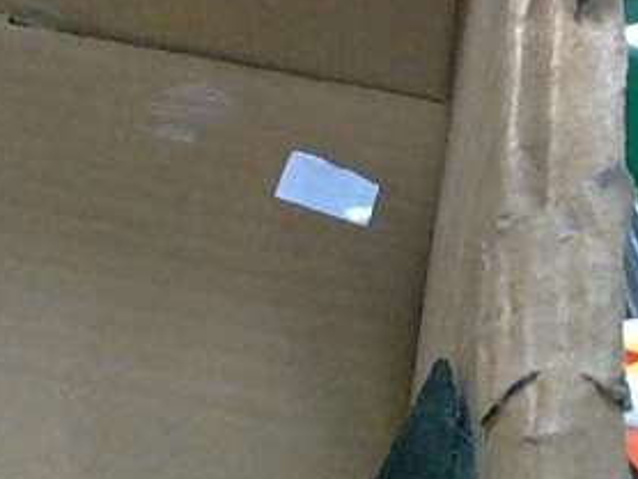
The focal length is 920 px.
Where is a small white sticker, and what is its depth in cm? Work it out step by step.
Pixel: (310, 182)
Endpoints: (284, 173), (375, 203)
Size in pixels = sqrt((375 - 284)^2 + (203 - 173)^2) = 96 px
Actual size ≈ 3.1 cm
Depth = focal length * actual size / size in pixels = 920 * 3.1 / 96 = 29.7 cm
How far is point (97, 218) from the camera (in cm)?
28.2
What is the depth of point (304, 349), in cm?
26.5
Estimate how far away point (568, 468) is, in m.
0.072
